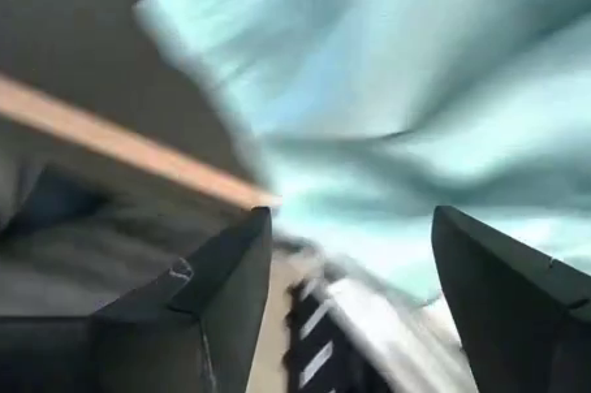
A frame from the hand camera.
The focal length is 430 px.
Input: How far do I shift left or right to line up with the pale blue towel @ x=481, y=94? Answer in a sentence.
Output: Compared with the fingertips, the pale blue towel @ x=481, y=94 sits off to the side by 0.053 m to the right.
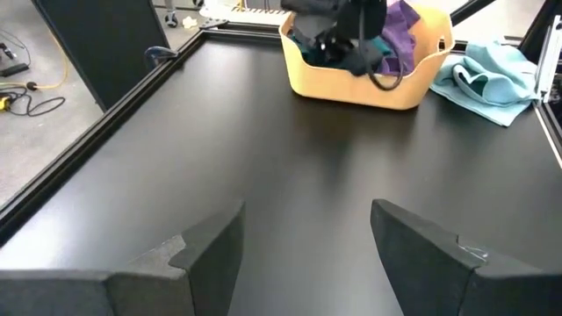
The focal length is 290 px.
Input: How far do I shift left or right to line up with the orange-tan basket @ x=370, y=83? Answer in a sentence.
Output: Compared with the fingertips, the orange-tan basket @ x=370, y=83 sits off to the side by 0.134 m to the right.
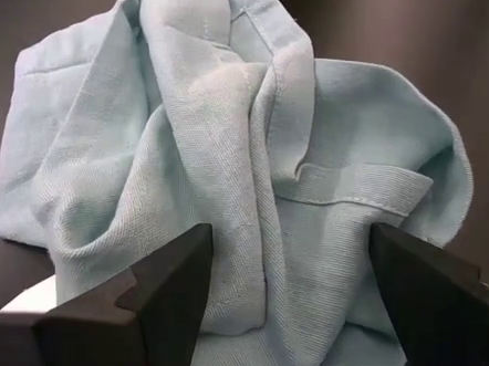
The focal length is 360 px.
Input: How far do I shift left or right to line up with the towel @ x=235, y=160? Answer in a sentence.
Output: Compared with the fingertips, the towel @ x=235, y=160 sits off to the side by 0.018 m to the left.
